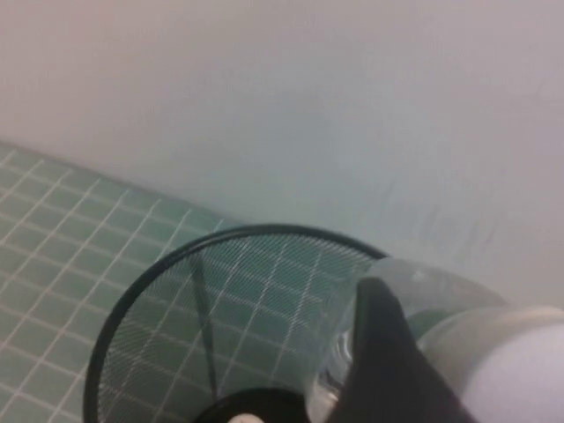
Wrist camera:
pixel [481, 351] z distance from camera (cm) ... 9
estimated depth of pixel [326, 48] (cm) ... 45
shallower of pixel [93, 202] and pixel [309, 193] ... pixel [309, 193]
